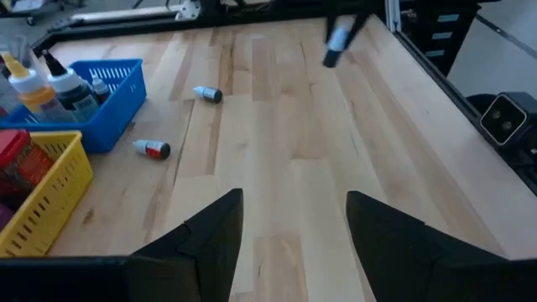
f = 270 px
From the camera's view, which side of the dropper bottle @ 36,93 should I push, right or left, to slide it toward the small bottle @ 207,92?
A: left
B: right
A: left

In a mirror-image copy of this picture, where would the dropper bottle @ 36,93 be relative to the small bottle @ 207,92: left or right?
A: left
B: right
B: right

